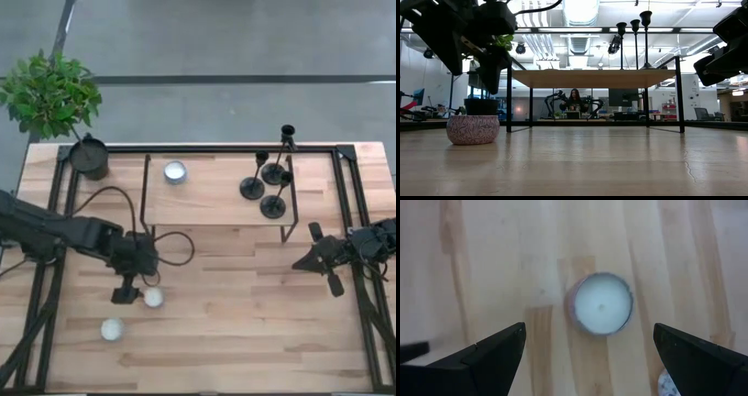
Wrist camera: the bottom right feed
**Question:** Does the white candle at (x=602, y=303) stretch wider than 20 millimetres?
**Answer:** Yep

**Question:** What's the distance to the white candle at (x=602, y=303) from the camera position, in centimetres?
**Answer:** Approx. 15.9 centimetres

